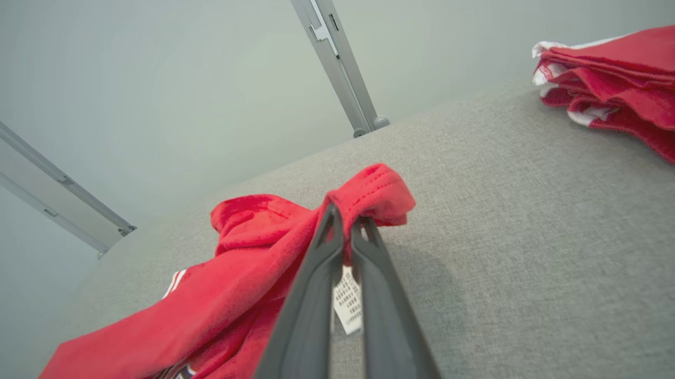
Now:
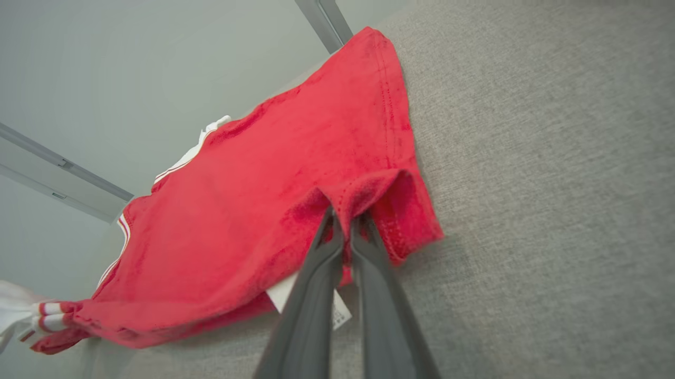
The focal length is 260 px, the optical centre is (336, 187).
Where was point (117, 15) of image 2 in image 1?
[163, 63]
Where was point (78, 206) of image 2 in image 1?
[67, 227]
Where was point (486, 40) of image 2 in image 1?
[532, 192]
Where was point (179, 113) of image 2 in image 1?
[197, 157]
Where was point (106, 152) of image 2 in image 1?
[112, 179]
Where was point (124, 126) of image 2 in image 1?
[138, 158]
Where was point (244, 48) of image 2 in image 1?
[275, 111]
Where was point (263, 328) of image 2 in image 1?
out of view
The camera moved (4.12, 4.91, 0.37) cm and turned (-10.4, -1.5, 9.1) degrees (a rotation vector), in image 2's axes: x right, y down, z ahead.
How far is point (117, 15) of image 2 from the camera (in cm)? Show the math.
In image 1: (163, 63)
Lens distortion: too large to triangulate
Estimated depth ≈ 51.0 cm
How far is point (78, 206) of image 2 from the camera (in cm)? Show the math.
In image 1: (67, 227)
Lens distortion: too large to triangulate
Estimated depth ≈ 84.2 cm
